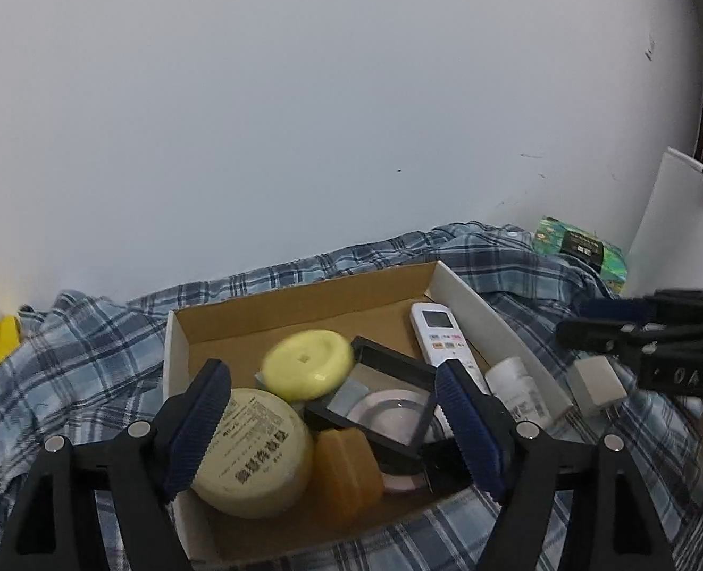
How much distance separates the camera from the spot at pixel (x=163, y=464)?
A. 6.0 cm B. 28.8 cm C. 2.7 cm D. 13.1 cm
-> A. 6.0 cm
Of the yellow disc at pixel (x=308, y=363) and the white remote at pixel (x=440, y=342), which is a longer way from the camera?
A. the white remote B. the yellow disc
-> A. the white remote
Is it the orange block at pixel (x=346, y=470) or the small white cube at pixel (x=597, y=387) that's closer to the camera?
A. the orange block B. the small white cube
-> A. the orange block
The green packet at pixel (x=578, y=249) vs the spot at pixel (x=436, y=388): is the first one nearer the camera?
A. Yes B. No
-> B. No
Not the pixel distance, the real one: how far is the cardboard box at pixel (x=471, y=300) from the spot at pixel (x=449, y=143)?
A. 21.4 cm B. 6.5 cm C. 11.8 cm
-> A. 21.4 cm
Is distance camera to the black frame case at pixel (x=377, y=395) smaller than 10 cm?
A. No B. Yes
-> A. No
